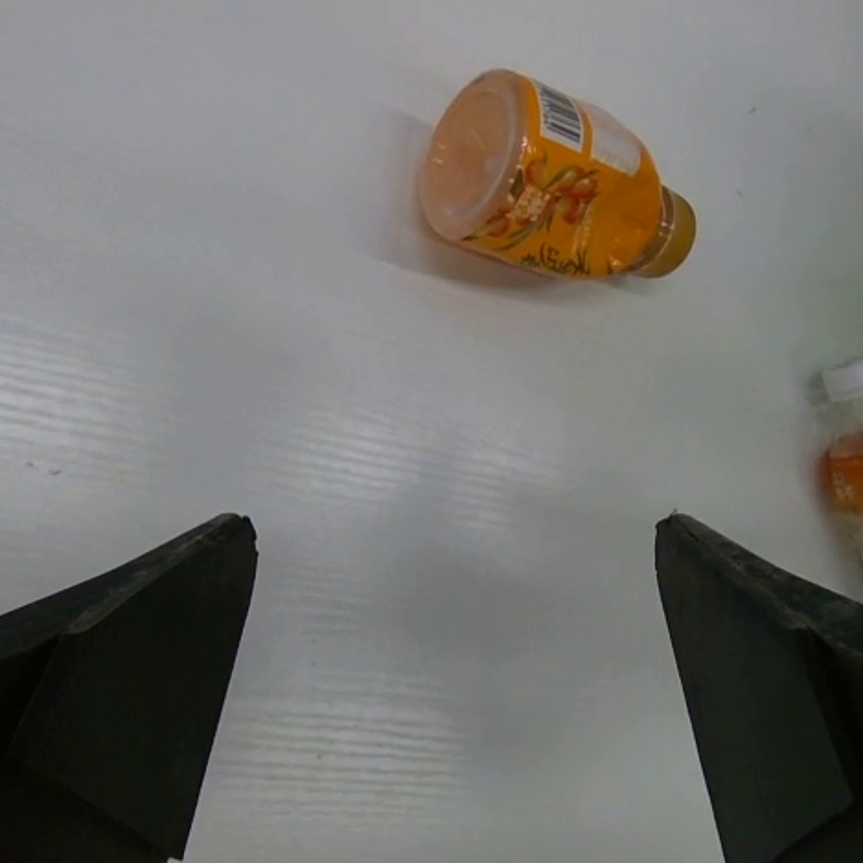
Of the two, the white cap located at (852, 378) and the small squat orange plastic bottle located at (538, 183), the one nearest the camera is the small squat orange plastic bottle.
